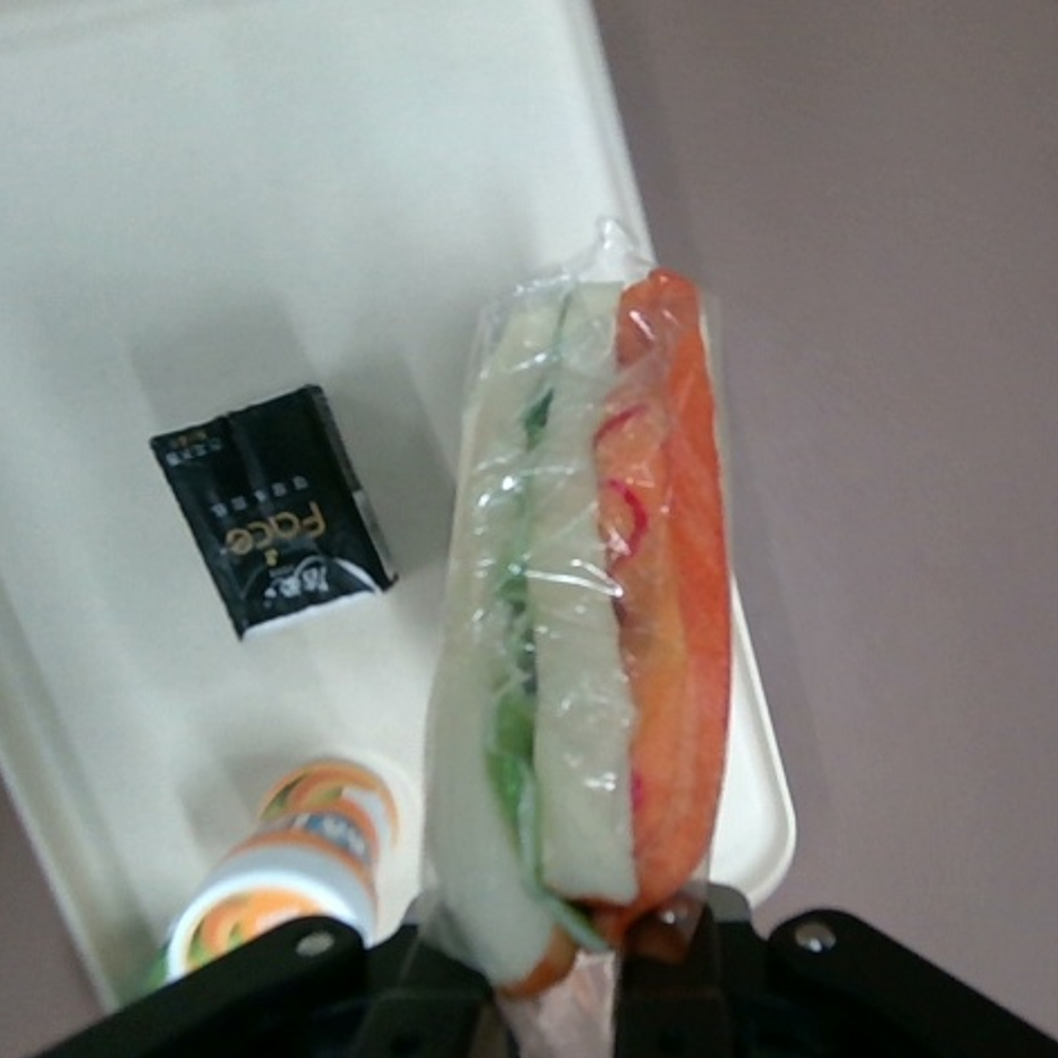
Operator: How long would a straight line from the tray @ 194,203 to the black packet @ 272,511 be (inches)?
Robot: ~4 inches
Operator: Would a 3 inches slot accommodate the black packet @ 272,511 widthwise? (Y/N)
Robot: Y
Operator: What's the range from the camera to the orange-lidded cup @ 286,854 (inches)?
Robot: ~10 inches
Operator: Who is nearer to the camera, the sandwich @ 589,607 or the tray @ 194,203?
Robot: the sandwich
